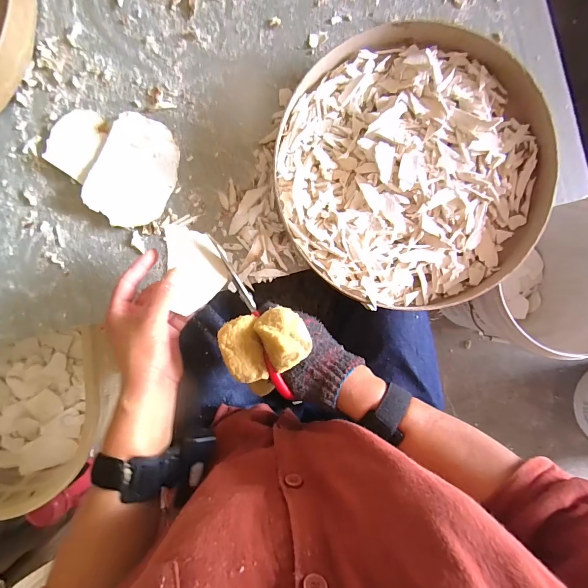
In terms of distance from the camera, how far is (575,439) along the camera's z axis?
85.4 cm

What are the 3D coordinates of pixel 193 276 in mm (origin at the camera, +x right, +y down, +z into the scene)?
(-104, -19, 345)

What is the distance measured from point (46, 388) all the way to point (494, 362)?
1140 mm

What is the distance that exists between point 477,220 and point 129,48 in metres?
0.461

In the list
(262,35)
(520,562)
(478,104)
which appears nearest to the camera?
(520,562)

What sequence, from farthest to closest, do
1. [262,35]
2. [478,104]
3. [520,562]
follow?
[262,35] → [478,104] → [520,562]

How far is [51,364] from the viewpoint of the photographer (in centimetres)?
81.4

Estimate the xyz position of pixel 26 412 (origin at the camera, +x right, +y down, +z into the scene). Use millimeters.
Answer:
(-641, 284, 801)

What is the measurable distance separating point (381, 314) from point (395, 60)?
298 millimetres

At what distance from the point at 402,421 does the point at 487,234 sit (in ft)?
0.791

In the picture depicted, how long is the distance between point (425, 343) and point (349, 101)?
0.308 m

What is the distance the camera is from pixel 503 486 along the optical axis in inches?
9.83

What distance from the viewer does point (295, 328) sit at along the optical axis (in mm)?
301

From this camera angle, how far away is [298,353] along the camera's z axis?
287mm

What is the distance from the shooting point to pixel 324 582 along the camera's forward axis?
0.582 feet

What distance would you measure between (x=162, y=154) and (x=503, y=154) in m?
0.388

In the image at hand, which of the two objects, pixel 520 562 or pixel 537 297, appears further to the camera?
pixel 537 297

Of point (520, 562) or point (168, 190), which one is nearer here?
point (520, 562)

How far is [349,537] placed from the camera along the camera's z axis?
0.627ft

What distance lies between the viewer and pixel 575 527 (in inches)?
8.68

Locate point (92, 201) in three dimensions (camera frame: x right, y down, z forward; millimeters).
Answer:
(-236, -108, 391)

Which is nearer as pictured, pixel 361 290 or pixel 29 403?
pixel 361 290

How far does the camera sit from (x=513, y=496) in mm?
243
